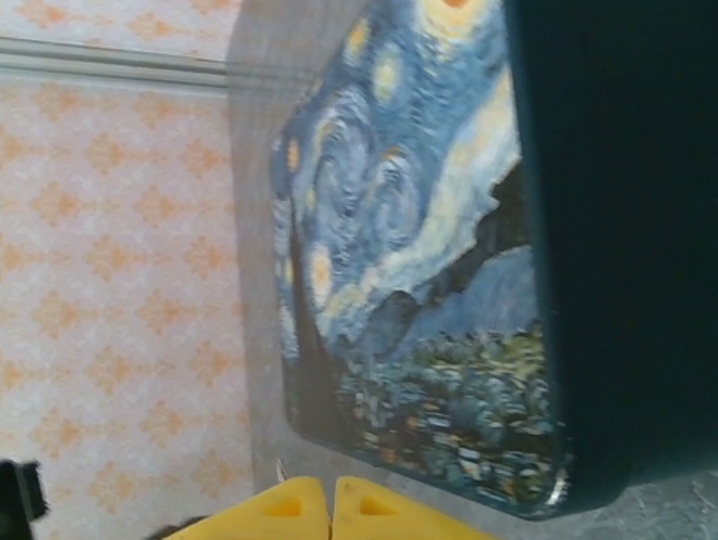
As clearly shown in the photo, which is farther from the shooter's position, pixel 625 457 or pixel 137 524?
pixel 137 524

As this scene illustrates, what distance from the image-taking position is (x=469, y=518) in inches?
10.07

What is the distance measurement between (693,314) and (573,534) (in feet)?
0.384

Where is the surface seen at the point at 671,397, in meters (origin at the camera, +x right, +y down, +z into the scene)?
(0.057, 0.023, 0.107)

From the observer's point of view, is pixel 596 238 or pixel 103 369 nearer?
pixel 596 238

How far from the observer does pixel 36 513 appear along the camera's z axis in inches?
8.26

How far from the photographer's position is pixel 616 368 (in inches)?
4.04

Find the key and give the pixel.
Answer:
[280, 469]

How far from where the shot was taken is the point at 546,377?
0.327 feet

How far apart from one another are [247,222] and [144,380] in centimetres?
24.8

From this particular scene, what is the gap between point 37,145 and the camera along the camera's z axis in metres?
0.730

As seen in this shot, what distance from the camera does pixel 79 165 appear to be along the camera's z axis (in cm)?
74.4

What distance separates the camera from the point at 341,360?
0.618 ft

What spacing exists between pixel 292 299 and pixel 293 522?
0.166 metres

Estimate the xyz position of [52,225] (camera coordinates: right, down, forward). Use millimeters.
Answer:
(-387, -56, 717)

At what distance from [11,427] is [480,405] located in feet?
2.320

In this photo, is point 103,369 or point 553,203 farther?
point 103,369

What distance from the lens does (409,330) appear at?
0.144 meters
